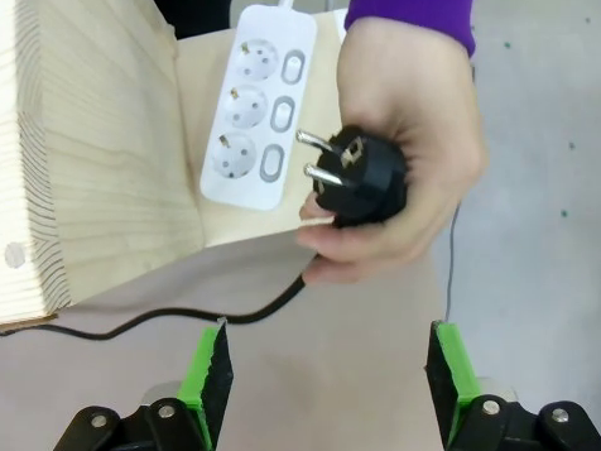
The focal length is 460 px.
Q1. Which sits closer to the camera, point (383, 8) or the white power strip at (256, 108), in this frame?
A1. Point (383, 8) is the nearer one.

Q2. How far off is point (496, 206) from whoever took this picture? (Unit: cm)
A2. I'd say 139.4 centimetres.

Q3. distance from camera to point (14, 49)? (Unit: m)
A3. Somewhere near 0.119 metres.

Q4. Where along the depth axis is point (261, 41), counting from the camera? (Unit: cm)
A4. I'd estimate 37.4 centimetres.

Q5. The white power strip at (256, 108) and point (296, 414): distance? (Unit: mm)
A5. Roughly 317 millimetres.

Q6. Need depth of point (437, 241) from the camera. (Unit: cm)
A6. It's about 139.4 centimetres away.

